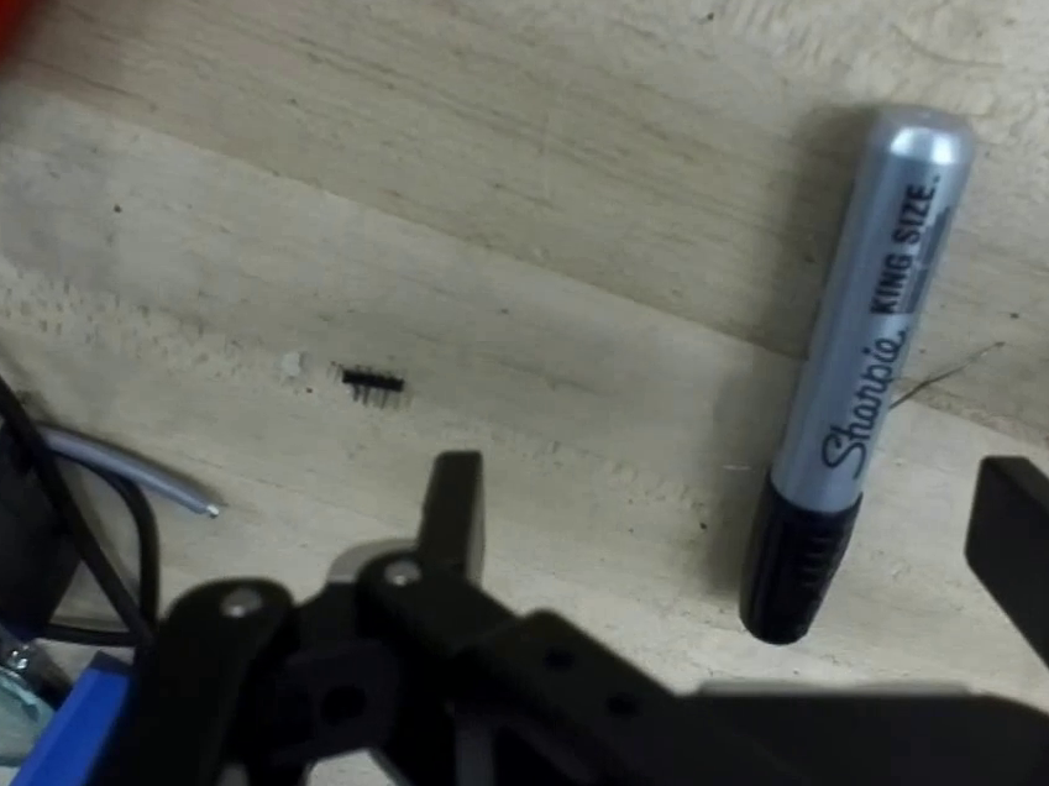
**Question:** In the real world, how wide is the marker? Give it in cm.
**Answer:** 1.8 cm

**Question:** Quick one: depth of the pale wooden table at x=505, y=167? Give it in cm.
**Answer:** 19.4 cm

